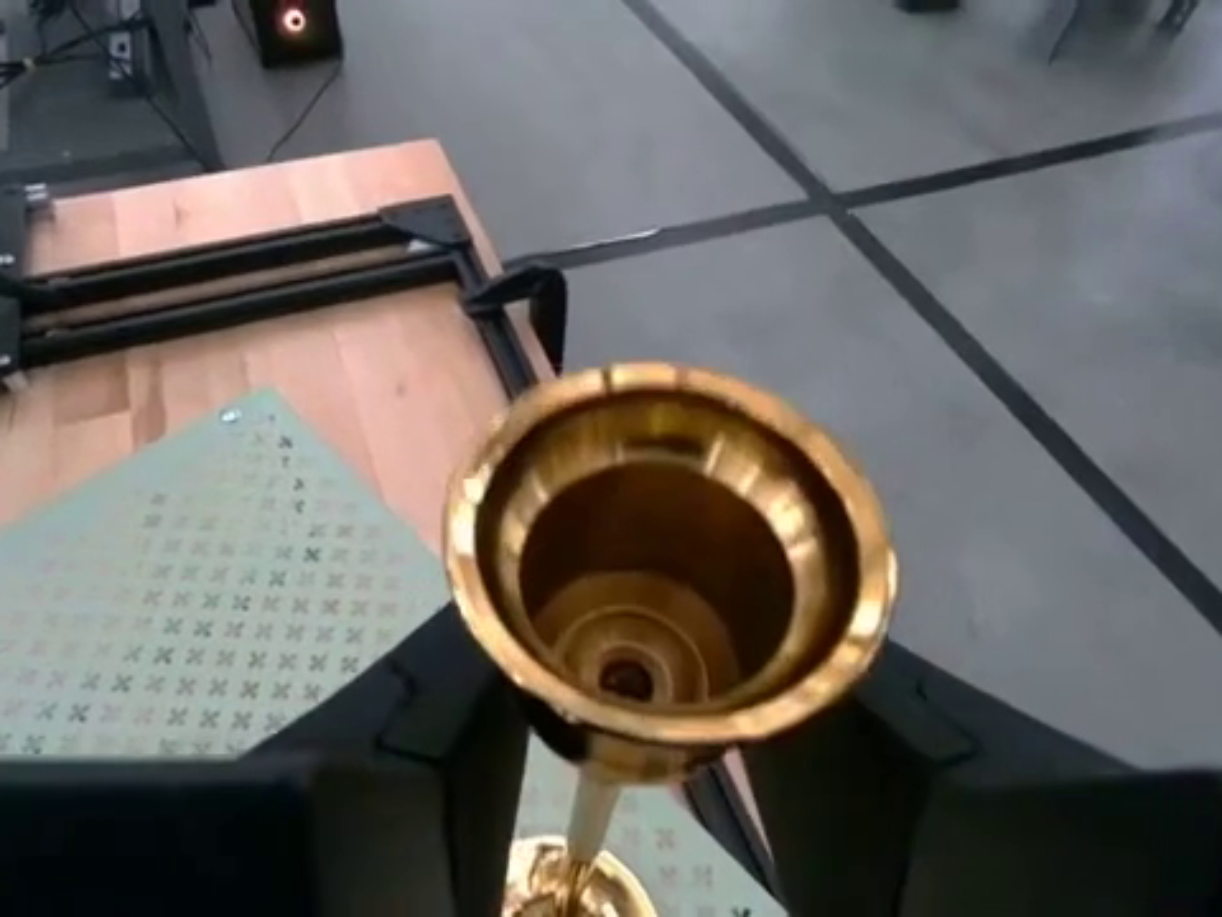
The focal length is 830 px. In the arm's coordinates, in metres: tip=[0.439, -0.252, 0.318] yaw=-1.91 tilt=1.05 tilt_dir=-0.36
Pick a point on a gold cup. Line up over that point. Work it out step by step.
Gold cup: pixel (594, 482)
Spot straight below the gripper: (640, 599)
Offset right in the picture ≈ -0.008 m
Offset up in the picture ≈ -0.004 m
Picture right, in the arm's axes = (cos(yaw), sin(yaw)) = (cos(-1.91), sin(-1.91)) = (-0.333, -0.943)
Picture up, in the arm's axes = (-sin(yaw), cos(yaw)) = (0.943, -0.333)
Move = offset right × picture right + offset up × picture up = -0.008 × (-0.333, -0.943) + (-0.004) × (0.943, -0.333) = (-0.001, 0.009) m
Target = tip + move = (0.439, -0.252) + (-0.001, 0.009) = (0.438, -0.243) m
Distance to move = √((-0.001)² + 0.009²) = 0.009 m
Lined up before moving (within 0.02 m)? 0.009 < 0.02, so yes
